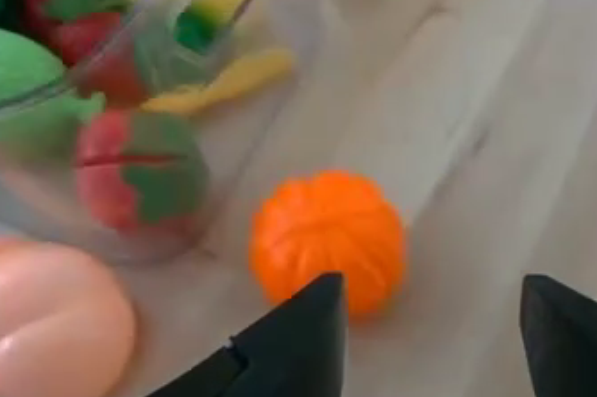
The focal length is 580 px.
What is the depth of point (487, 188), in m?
0.230
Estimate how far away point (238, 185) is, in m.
0.230
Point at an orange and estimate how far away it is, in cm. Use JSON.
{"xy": [326, 242], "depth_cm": 18.0}
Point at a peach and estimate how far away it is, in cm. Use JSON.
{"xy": [25, 322], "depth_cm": 16.2}
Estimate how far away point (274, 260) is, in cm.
18.3
